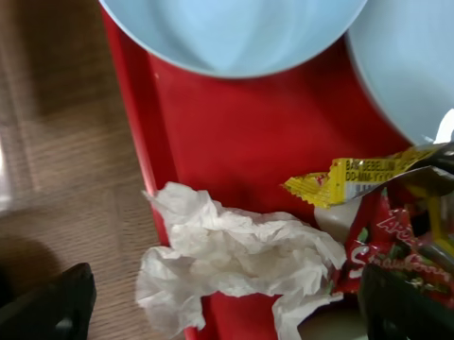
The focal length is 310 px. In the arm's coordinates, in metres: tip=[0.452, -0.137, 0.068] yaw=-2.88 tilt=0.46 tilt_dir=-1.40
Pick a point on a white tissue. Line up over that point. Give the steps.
White tissue: pixel (242, 253)
Going straight down, the gripper lands at: (223, 248)
Offset right in the image ≈ 0.009 m
Offset up in the image ≈ -0.002 m
Image right, in the arm's axes = (cos(yaw), sin(yaw)) = (cos(-2.88), sin(-2.88)) = (-0.966, -0.259)
Image up, in the arm's axes = (-sin(yaw), cos(yaw)) = (0.259, -0.966)
Move = offset right × image right + offset up × image up = 0.009 × (-0.966, -0.259) + (-0.002) × (0.259, -0.966) = (-0.009, 0.000) m
Target = tip + move = (0.452, -0.137) + (-0.009, 0.000) = (0.443, -0.137) m
Length of the move = √((-0.009)² + 0.000²) = 0.009 m
Lined up before moving (within 0.02 m)? 0.009 < 0.02, so yes
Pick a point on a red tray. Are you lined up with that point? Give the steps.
Red tray: pixel (232, 135)
Going straight down, the gripper lands at: (223, 248)
Offset right in the image ≈ 0.005 m
Offset up in the image ≈ 0.054 m
Image right, in the arm's axes = (cos(yaw), sin(yaw)) = (cos(-2.88), sin(-2.88)) = (-0.966, -0.259)
Image up, in the arm's axes = (-sin(yaw), cos(yaw)) = (0.259, -0.966)
Move = offset right × image right + offset up × image up = 0.005 × (-0.966, -0.259) + 0.054 × (0.259, -0.966) = (0.009, -0.053) m
Target = tip + move = (0.452, -0.137) + (0.009, -0.053) = (0.461, -0.190) m
Length of the move = √(0.009² + (-0.053)²) = 0.054 m
Lined up (within 0.02 m)? 0.054 ≥ 0.02, so no
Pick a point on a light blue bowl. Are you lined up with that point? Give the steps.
Light blue bowl: pixel (225, 38)
Going straight down, the gripper lands at: (223, 248)
Offset right in the image ≈ 0.001 m
Offset up in the image ≈ 0.105 m
Image right, in the arm's axes = (cos(yaw), sin(yaw)) = (cos(-2.88), sin(-2.88)) = (-0.966, -0.259)
Image up, in the arm's axes = (-sin(yaw), cos(yaw)) = (0.259, -0.966)
Move = offset right × image right + offset up × image up = 0.001 × (-0.966, -0.259) + 0.105 × (0.259, -0.966) = (0.026, -0.102) m
Target = tip + move = (0.452, -0.137) + (0.026, -0.102) = (0.478, -0.239) m
Length of the move = √(0.026² + (-0.102)²) = 0.105 m
Lined up (within 0.02 m)? 0.105 ≥ 0.02, so no
